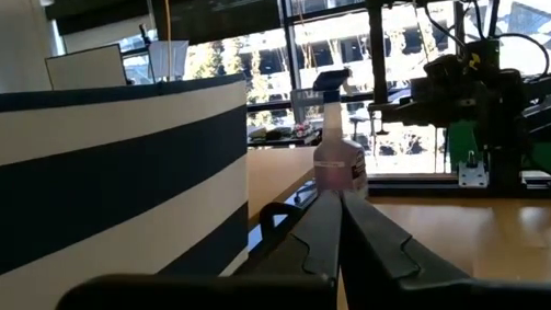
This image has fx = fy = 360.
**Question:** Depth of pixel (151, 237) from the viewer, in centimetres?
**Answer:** 31.2 centimetres

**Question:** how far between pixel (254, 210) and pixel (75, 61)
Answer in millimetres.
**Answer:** 3244 millimetres

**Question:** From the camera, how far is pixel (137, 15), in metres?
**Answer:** 3.734 metres

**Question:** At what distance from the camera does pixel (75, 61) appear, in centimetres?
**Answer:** 326.4 centimetres

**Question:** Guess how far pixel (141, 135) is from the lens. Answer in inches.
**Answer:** 11.1 inches

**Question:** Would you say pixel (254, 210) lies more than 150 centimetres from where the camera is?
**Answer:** No

